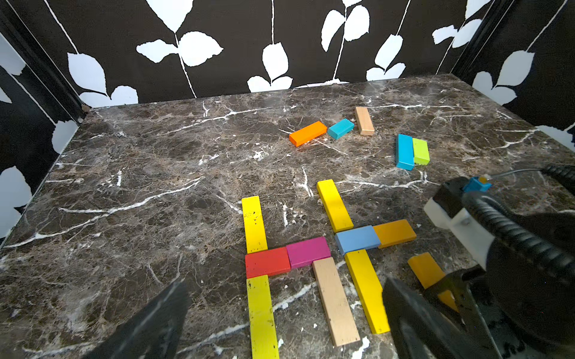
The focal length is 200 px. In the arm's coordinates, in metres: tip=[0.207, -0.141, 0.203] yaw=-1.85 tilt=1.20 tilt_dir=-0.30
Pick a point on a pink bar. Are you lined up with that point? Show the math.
Pink bar: pixel (308, 251)
Where the gripper would land if lowered straight down: (275, 333)
Offset right in the image ~ 0.046 m
Offset up in the image ~ 0.089 m
Image right, in the arm's axes = (cos(yaw), sin(yaw)) = (cos(-1.85), sin(-1.85)) = (-0.276, -0.961)
Image up, in the arm's axes = (-sin(yaw), cos(yaw)) = (0.961, -0.276)
Move = offset right * image right + offset up * image up = 0.046 * (-0.276, -0.961) + 0.089 * (0.961, -0.276) = (0.073, -0.069) m
Target = tip + move = (0.207, -0.141) + (0.073, -0.069) = (0.280, -0.210) m
Length of the move = sqrt(0.073**2 + (-0.069)**2) = 0.100 m
Lined up (within 0.02 m)? 0.100 >= 0.02, so no
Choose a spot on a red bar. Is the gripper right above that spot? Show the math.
Red bar: pixel (266, 262)
Where the gripper would land if lowered straight down: (275, 333)
Offset right in the image ~ -0.013 m
Offset up in the image ~ 0.073 m
Image right, in the arm's axes = (cos(yaw), sin(yaw)) = (cos(-1.85), sin(-1.85)) = (-0.276, -0.961)
Image up, in the arm's axes = (-sin(yaw), cos(yaw)) = (0.961, -0.276)
Move = offset right * image right + offset up * image up = -0.013 * (-0.276, -0.961) + 0.073 * (0.961, -0.276) = (0.074, -0.008) m
Target = tip + move = (0.207, -0.141) + (0.074, -0.008) = (0.281, -0.149) m
Length of the move = sqrt(0.074**2 + (-0.008)**2) = 0.074 m
Lined up (within 0.02 m)? 0.074 >= 0.02, so no
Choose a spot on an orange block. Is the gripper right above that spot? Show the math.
Orange block: pixel (312, 131)
Where the gripper would land if lowered straight down: (275, 333)
Offset right in the image ~ 0.078 m
Offset up in the image ~ 0.348 m
Image right, in the arm's axes = (cos(yaw), sin(yaw)) = (cos(-1.85), sin(-1.85)) = (-0.276, -0.961)
Image up, in the arm's axes = (-sin(yaw), cos(yaw)) = (0.961, -0.276)
Move = offset right * image right + offset up * image up = 0.078 * (-0.276, -0.961) + 0.348 * (0.961, -0.276) = (0.313, -0.171) m
Target = tip + move = (0.207, -0.141) + (0.313, -0.171) = (0.520, -0.312) m
Length of the move = sqrt(0.313**2 + (-0.171)**2) = 0.357 m
Lined up (within 0.02 m)? 0.357 >= 0.02, so no
